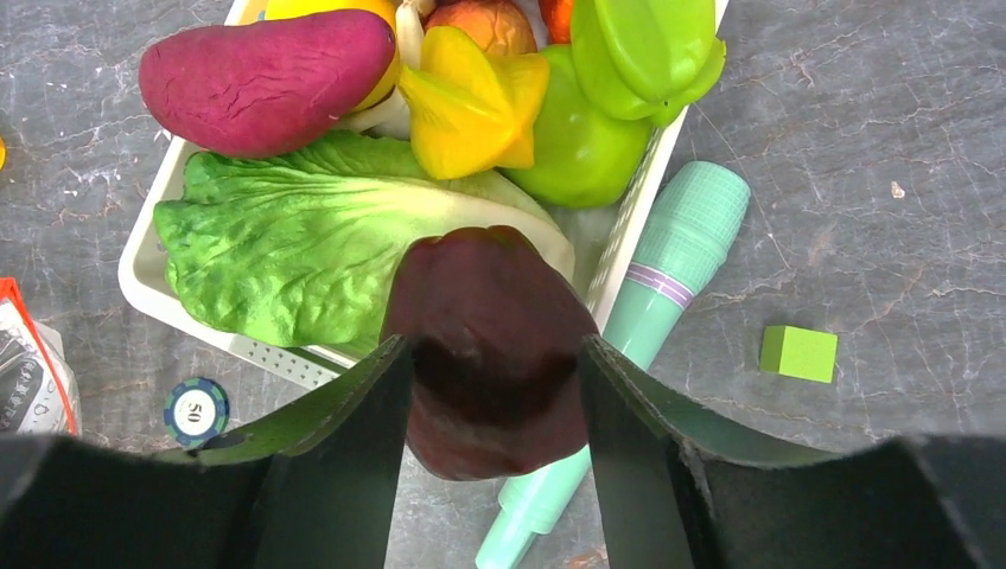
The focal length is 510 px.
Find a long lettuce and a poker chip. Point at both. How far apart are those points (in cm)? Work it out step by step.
Long lettuce: at (297, 256), depth ≈ 19.4 cm
Poker chip: at (196, 410), depth ≈ 30.2 cm
Difference in the image plane ≈ 13.4 cm
Depth difference = 30.2 - 19.4 = 10.8 cm
Total distance = sqrt(difference in the image plane^2 + depth difference^2) = sqrt(13.4^2 + 10.8^2) = 17.2 cm
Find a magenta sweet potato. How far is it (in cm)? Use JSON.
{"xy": [268, 77], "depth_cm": 17.7}
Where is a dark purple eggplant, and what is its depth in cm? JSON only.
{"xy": [486, 295], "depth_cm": 14.6}
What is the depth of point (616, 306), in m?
0.251
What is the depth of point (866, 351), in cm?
26.9
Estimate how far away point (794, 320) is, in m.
0.275
